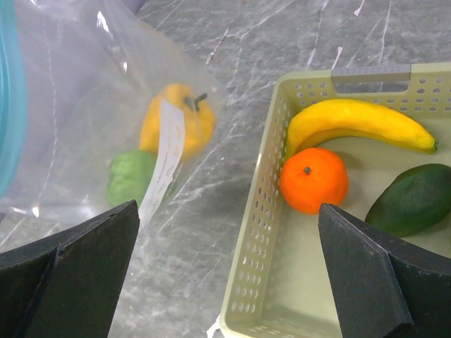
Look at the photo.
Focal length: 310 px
| the yellow banana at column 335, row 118 forward offset from the gripper tips along the gripper's axis | 185 mm |
| the orange-red round fruit approach depth from the jaw tips | 117 mm |
| hand lateral shift for the yellow banana | right 109 mm |
| the orange-red round fruit lateral displacement relative to the gripper | right 81 mm |
